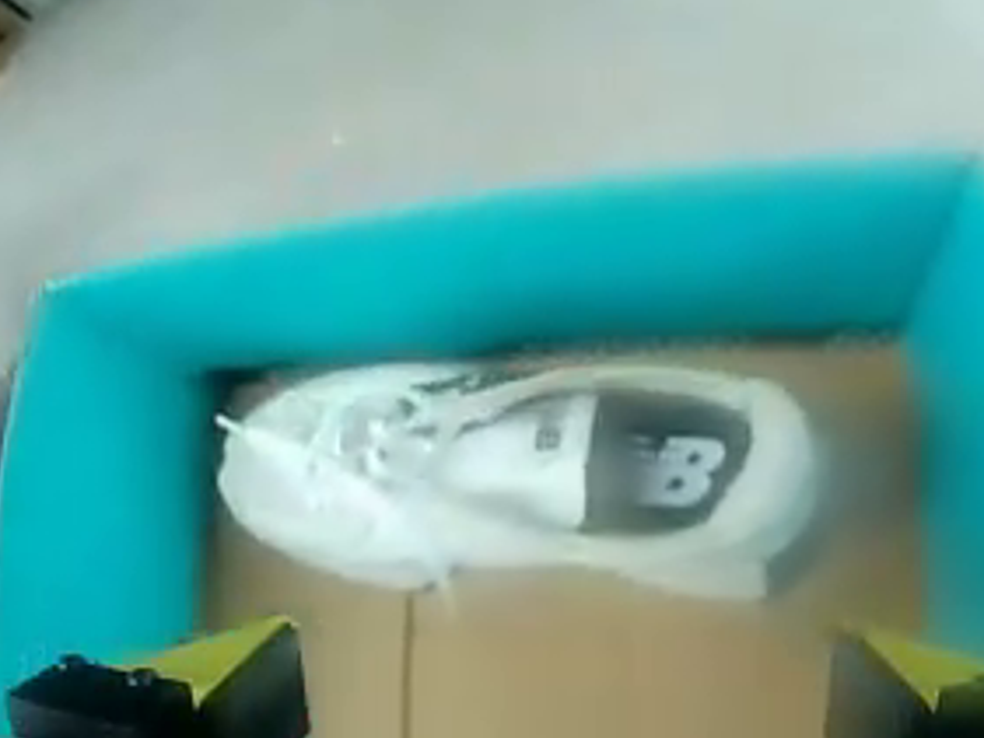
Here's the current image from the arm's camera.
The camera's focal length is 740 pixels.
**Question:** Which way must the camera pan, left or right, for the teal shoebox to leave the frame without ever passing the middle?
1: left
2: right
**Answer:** 1

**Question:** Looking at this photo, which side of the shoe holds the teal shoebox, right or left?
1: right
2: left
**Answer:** 1

